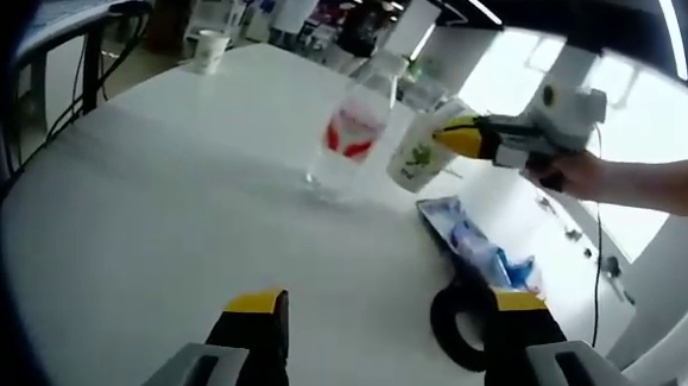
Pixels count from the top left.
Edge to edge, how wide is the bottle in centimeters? 5.1
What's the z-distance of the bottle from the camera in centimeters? 23.7
